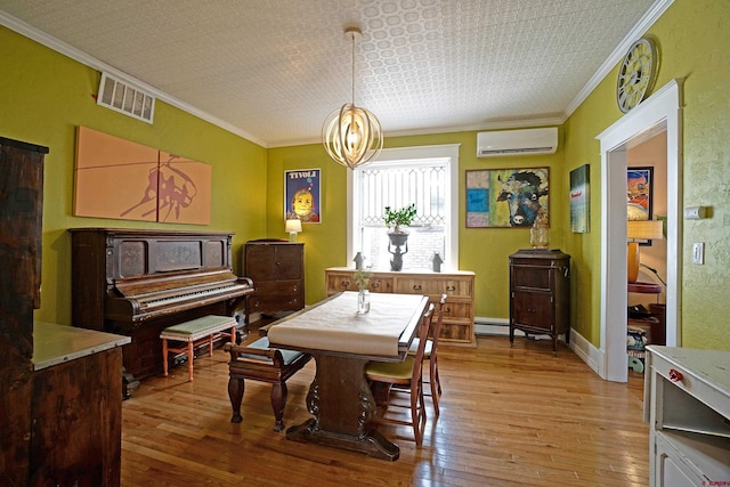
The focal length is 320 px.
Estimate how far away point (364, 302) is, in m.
2.476
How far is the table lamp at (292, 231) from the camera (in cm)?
486.3
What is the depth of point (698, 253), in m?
1.810
